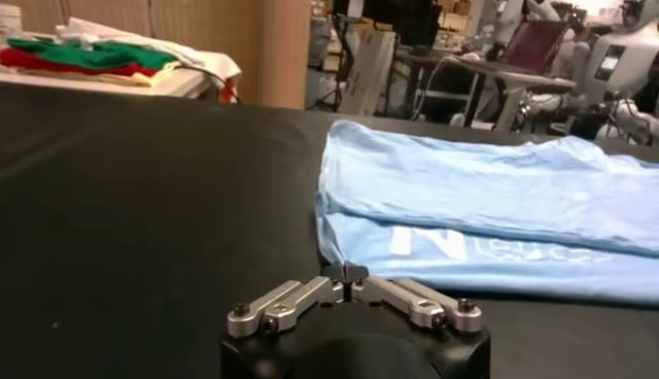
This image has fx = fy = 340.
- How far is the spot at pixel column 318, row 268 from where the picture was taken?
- 0.238 meters
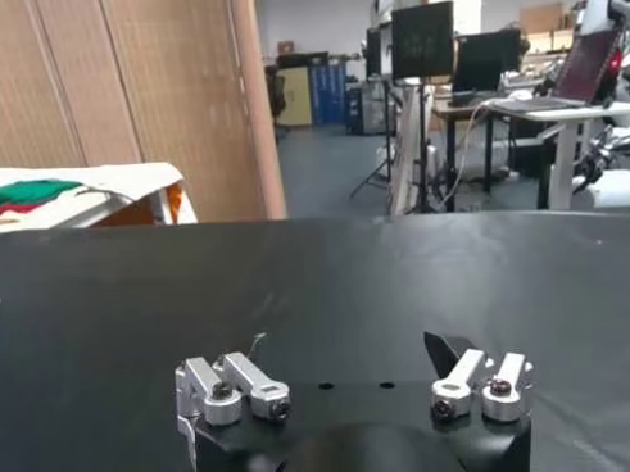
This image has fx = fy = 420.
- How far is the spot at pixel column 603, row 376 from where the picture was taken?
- 0.287 meters
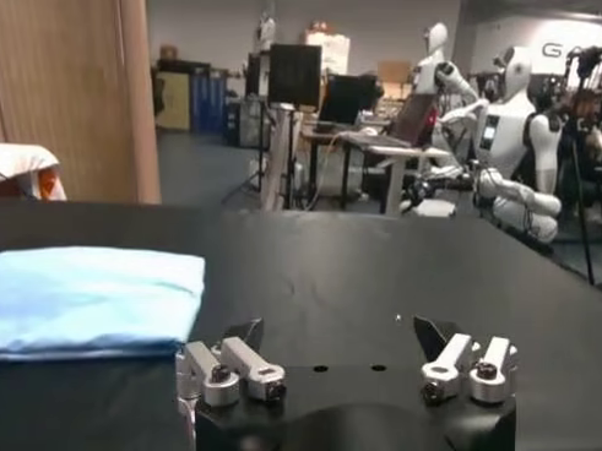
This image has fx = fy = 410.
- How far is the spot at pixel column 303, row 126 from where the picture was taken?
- 2.703 meters
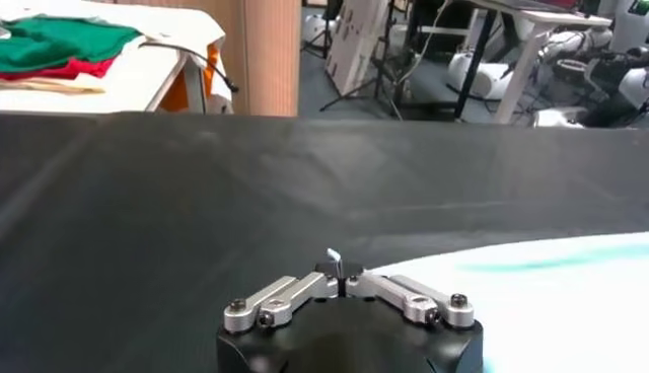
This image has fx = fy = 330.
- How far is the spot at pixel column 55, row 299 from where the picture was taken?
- 0.193 meters
